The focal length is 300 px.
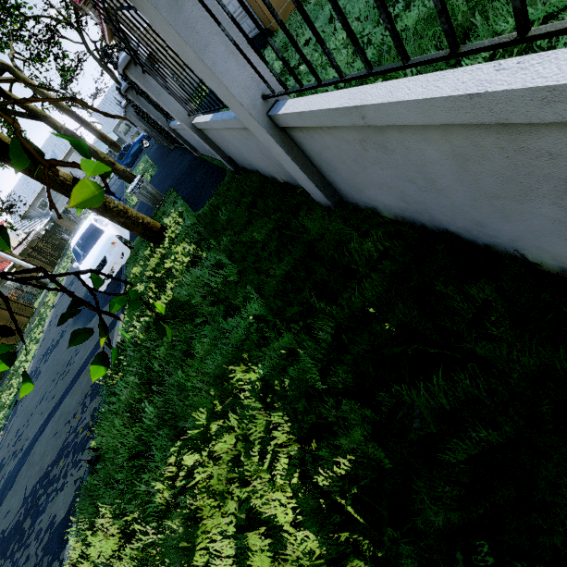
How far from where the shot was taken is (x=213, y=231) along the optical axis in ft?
17.3

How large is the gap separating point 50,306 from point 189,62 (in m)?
19.9

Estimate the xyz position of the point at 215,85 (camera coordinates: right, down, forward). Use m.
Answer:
(-0.57, -1.66, 2.46)

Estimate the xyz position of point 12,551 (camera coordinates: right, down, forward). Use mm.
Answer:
(-4420, 4368, 4787)

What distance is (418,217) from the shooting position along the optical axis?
232cm

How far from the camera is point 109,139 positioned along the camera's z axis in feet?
93.9

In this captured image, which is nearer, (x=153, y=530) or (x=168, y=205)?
(x=153, y=530)

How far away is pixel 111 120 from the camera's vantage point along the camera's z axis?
155 ft

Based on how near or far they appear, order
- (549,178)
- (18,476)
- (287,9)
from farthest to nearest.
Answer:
(287,9), (18,476), (549,178)

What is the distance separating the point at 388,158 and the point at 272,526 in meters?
2.66

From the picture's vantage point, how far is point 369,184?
2405mm

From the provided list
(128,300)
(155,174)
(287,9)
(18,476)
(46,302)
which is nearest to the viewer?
(128,300)

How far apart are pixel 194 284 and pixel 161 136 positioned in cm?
1190

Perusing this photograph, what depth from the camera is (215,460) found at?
101 inches

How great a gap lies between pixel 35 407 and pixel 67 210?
50.0m

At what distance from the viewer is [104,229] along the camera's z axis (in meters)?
9.32

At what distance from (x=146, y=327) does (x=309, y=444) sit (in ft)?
13.2

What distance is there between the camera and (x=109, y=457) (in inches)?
159

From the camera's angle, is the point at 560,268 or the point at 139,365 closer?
the point at 560,268

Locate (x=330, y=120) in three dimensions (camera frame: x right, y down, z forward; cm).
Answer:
(30, -105, 190)

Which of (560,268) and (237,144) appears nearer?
(560,268)

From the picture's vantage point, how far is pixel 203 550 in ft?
7.24

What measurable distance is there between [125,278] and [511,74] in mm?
9097
